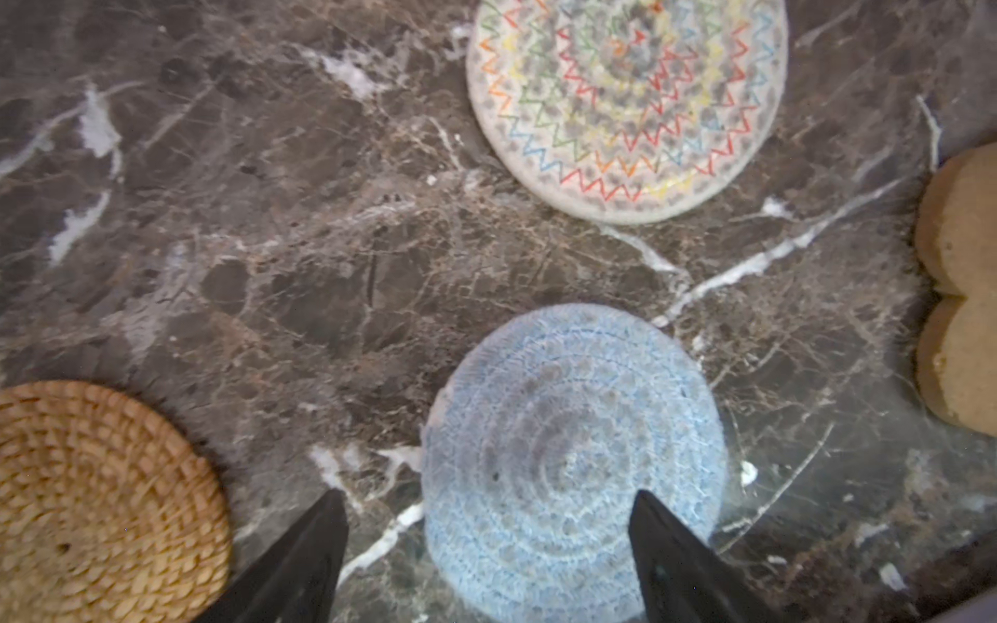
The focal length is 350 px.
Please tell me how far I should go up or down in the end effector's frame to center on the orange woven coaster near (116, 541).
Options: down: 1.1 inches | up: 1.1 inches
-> down: 1.1 inches
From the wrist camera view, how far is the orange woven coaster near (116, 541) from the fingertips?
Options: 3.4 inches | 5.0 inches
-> 5.0 inches
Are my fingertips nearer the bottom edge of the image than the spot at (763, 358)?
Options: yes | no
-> yes
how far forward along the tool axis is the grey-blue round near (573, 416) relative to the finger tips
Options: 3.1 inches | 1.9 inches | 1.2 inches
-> 1.2 inches
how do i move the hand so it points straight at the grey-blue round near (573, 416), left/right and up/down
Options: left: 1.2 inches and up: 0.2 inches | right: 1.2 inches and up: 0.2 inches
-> right: 1.2 inches and up: 0.2 inches
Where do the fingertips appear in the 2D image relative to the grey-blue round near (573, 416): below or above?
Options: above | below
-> below
